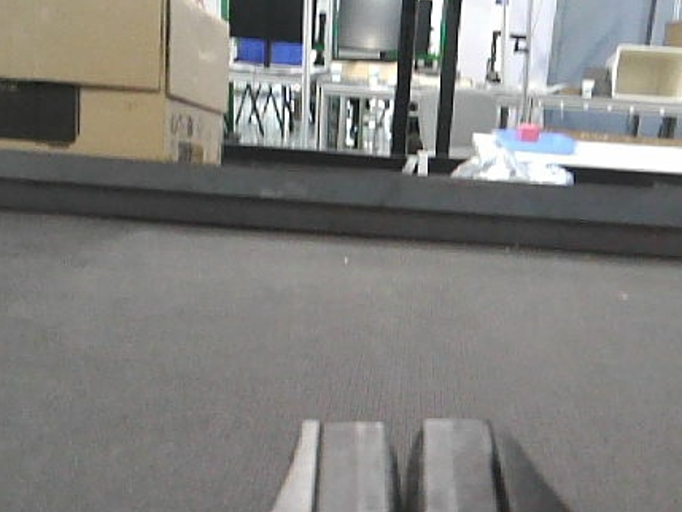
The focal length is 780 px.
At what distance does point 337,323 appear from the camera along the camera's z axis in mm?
668

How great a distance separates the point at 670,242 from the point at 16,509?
0.763 metres

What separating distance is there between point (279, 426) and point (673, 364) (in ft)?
1.061

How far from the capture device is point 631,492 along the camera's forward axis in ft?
1.406

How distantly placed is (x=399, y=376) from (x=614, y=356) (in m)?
0.183

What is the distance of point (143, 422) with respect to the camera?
0.489 meters

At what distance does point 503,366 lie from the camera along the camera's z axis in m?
0.591

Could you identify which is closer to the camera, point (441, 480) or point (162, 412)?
point (441, 480)

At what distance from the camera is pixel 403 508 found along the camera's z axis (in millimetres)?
97

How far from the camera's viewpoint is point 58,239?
2.936ft

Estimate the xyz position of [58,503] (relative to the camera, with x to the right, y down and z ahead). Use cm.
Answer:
(-13.9, 12.2, 40.4)

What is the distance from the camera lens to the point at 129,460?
44.7cm

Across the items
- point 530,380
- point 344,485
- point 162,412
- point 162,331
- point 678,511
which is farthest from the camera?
point 162,331

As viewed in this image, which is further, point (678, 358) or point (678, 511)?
point (678, 358)

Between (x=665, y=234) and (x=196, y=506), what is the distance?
27.50 inches

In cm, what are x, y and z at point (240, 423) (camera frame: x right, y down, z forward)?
(-6.1, 10.3, 49.0)

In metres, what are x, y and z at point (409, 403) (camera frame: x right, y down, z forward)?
(0.046, 0.098, 0.525)

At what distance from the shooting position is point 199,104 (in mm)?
1092

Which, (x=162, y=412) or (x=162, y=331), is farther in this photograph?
(x=162, y=331)

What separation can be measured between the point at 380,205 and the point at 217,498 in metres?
0.579

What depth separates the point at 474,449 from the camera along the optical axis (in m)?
0.107

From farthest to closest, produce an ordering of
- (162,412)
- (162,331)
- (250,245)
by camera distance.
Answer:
(250,245) > (162,331) > (162,412)

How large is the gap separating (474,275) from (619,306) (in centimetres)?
15.1
